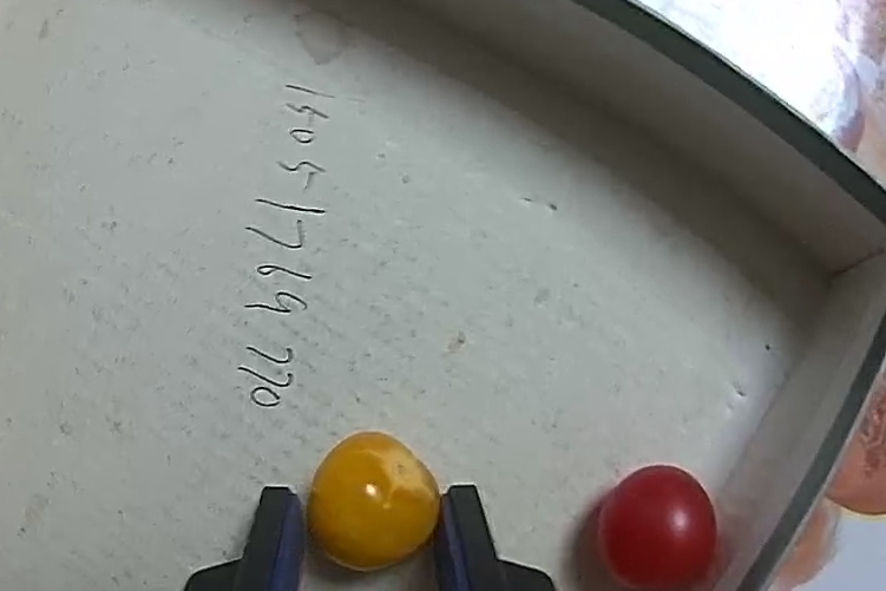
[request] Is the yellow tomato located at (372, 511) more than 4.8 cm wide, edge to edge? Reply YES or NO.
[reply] NO.
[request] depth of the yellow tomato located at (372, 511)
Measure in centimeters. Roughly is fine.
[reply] 11 cm.
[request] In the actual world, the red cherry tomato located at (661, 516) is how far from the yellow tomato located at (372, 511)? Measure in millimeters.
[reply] 48 mm.
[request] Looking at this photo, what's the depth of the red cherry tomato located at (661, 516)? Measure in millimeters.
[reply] 110 mm.
